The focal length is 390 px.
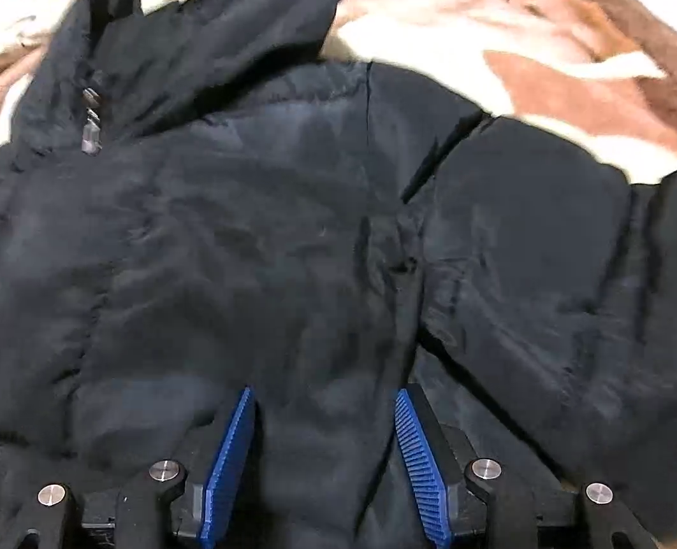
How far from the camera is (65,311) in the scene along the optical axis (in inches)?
4.74

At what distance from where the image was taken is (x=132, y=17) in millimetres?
231

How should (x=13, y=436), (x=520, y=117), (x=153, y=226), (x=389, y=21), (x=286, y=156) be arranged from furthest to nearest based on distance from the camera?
(x=389, y=21) > (x=520, y=117) > (x=286, y=156) > (x=153, y=226) > (x=13, y=436)

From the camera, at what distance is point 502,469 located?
0.231ft

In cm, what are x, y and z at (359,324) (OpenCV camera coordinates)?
(0.7, 1.6, 12.5)

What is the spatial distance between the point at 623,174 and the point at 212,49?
22.8cm

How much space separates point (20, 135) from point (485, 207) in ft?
1.043

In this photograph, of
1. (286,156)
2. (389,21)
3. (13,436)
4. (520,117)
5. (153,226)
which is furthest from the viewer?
(389,21)

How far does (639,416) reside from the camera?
9.1 cm

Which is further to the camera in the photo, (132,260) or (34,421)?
(132,260)

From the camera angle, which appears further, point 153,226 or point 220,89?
point 220,89

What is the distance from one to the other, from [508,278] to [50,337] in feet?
0.545

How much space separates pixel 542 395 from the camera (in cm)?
10.7

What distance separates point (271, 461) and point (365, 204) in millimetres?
101

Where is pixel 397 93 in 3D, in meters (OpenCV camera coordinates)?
(0.030, -0.091, 0.181)

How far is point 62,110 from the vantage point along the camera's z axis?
219mm

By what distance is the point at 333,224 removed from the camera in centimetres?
14.9

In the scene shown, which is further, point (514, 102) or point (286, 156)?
point (514, 102)

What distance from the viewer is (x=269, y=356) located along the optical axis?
119mm

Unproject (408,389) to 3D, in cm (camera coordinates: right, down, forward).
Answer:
(2.0, 3.3, 10.8)

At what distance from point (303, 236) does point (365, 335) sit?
0.149 feet

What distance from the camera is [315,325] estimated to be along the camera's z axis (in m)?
0.124

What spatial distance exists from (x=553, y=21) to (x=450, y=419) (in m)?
0.450
